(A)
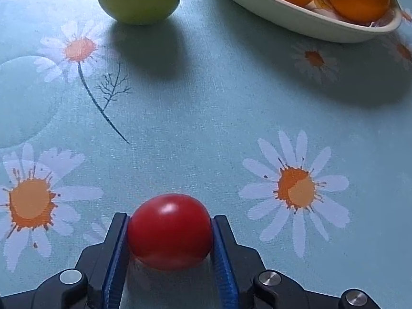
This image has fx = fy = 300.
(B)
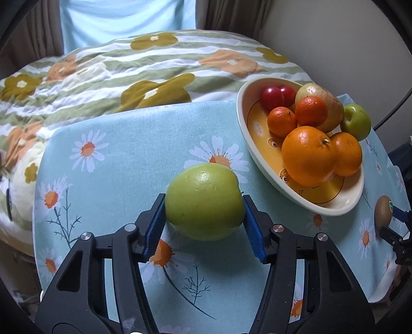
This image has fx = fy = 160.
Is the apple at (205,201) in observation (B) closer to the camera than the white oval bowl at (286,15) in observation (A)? yes
